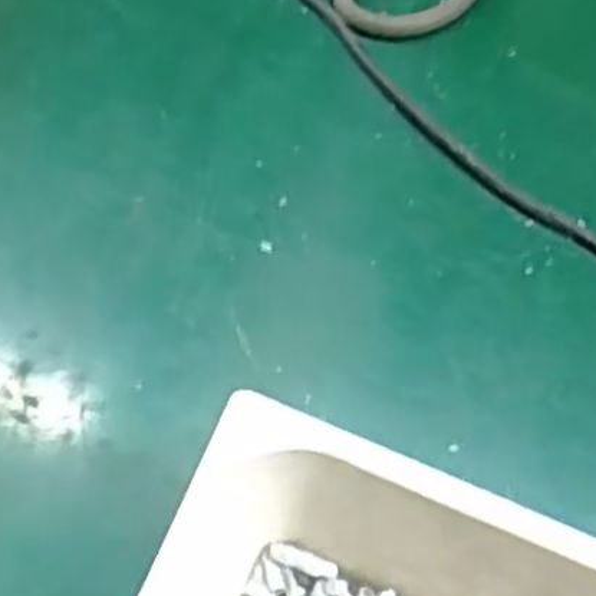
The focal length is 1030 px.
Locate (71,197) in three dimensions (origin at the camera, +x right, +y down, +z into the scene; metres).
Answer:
(-0.108, -0.048, 0.486)

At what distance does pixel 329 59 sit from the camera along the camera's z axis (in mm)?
511

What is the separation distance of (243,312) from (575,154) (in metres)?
0.17

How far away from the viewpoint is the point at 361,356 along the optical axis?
0.47 metres

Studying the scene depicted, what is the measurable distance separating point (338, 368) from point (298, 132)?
0.11m

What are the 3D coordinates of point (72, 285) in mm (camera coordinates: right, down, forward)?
(-105, -6, 476)

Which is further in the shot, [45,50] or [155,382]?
[45,50]

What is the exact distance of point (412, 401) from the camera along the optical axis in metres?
0.47

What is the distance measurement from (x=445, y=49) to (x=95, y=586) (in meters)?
0.30

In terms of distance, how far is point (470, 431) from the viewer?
0.47 meters

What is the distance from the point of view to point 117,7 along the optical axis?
526 millimetres

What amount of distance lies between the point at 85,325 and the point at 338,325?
116mm

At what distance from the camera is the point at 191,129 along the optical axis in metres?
0.49

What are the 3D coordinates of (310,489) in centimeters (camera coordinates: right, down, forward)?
(0.5, 7.3, 40.8)

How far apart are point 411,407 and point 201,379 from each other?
3.72 inches

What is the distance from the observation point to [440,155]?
491 mm

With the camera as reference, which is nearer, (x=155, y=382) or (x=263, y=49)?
(x=155, y=382)

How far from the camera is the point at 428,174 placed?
48.8 centimetres

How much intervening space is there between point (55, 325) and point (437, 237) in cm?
18.1

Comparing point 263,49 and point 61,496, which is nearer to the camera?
point 61,496

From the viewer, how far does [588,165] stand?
0.49 meters
